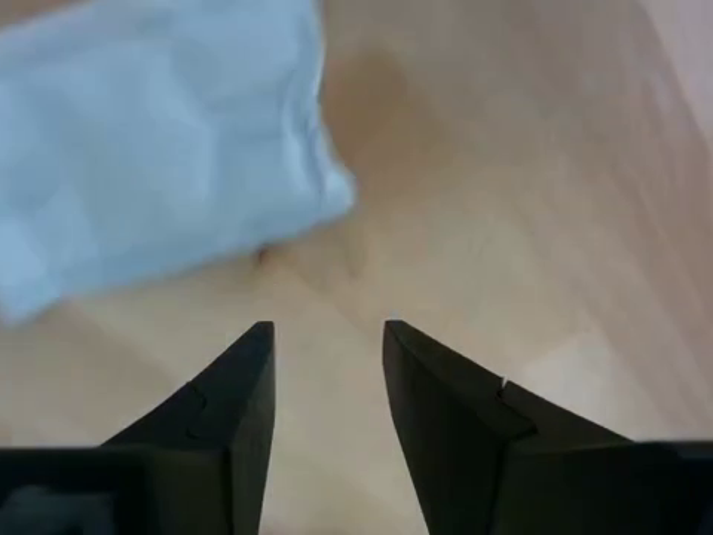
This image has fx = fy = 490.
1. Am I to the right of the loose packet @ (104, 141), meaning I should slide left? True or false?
True
